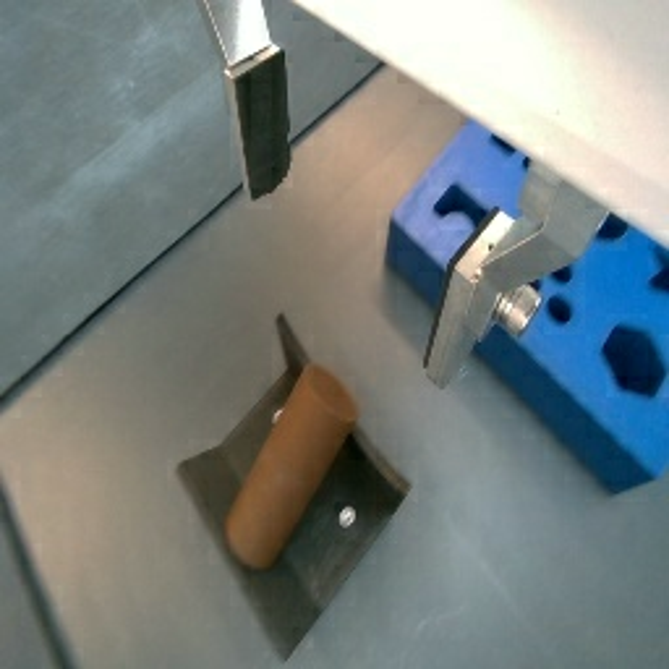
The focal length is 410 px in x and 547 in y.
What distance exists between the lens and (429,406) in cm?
33.0

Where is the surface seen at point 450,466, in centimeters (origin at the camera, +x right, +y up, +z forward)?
(9.6, -7.7, 31.4)

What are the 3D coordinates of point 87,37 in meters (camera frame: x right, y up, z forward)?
(-0.199, 0.185, 0.336)

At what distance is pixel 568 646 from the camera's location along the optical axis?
27.3 cm

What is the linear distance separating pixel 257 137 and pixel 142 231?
262mm

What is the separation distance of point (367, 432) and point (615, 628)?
0.639 feet

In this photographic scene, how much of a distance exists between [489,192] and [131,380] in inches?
12.74

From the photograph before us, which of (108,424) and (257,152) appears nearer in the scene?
(257,152)

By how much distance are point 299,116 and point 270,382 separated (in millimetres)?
217

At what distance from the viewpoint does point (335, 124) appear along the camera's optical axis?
1.422 feet

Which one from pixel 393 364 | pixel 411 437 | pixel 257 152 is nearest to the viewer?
pixel 257 152

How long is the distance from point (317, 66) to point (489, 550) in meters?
0.376

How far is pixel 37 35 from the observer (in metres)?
0.322

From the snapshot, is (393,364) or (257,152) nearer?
(257,152)

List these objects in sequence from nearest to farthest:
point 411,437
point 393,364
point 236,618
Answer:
1. point 236,618
2. point 411,437
3. point 393,364

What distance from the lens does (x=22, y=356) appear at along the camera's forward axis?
34.2 cm

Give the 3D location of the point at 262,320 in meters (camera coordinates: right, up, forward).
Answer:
(-0.057, 0.009, 0.361)

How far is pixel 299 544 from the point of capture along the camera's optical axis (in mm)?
293

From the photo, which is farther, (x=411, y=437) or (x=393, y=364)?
(x=393, y=364)

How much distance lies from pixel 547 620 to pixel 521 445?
0.092 m

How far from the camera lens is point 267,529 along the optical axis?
254 mm

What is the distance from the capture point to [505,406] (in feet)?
1.076

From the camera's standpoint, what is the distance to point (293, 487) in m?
0.246
